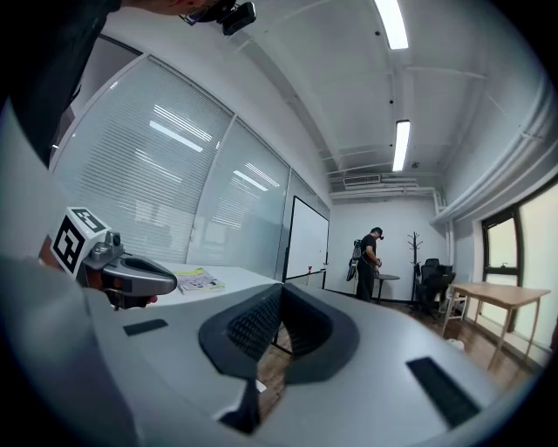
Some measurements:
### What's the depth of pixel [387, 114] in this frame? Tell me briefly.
Pixel [387, 114] sits 1.45 m from the camera.

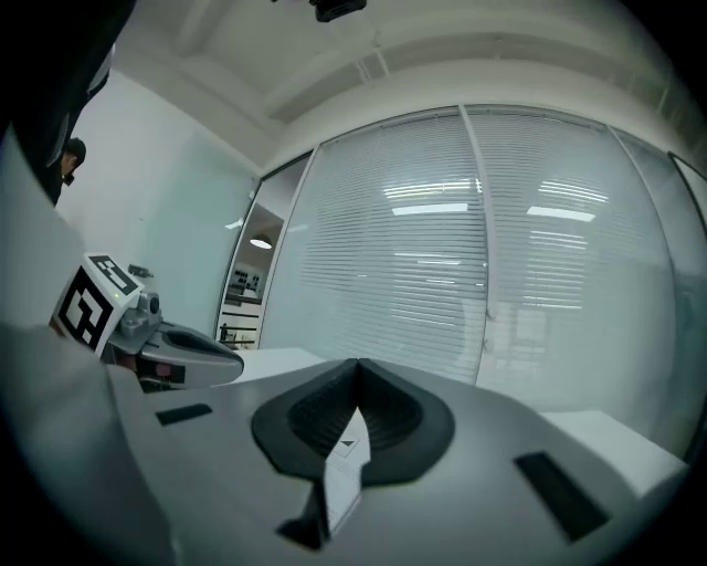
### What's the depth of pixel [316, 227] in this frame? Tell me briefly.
Pixel [316, 227] sits 0.90 m from the camera.

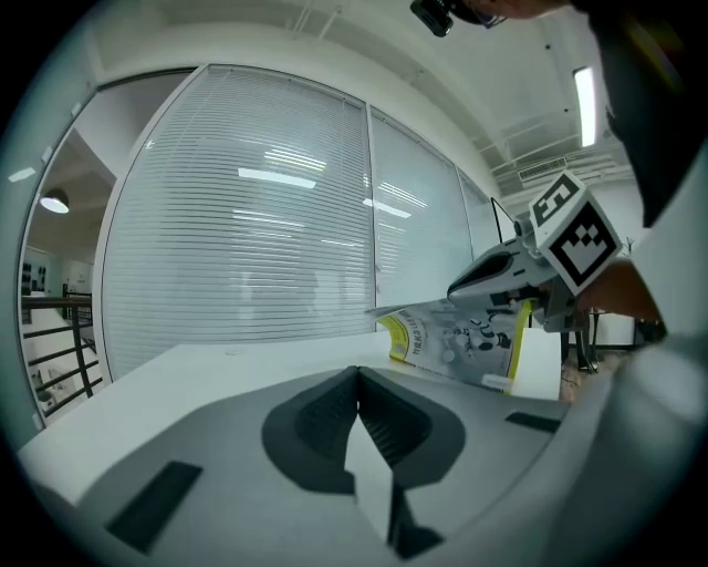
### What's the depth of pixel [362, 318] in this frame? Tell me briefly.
Pixel [362, 318] sits 0.69 m from the camera.

